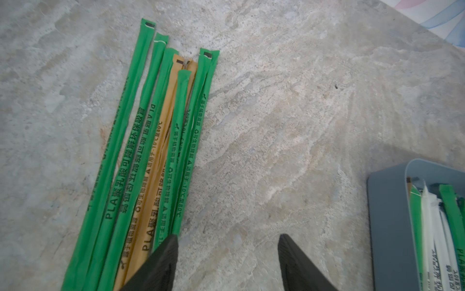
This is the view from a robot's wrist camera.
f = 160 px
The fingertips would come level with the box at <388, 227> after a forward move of 5 cm.
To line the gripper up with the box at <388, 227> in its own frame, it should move 15 cm right and 5 cm down.
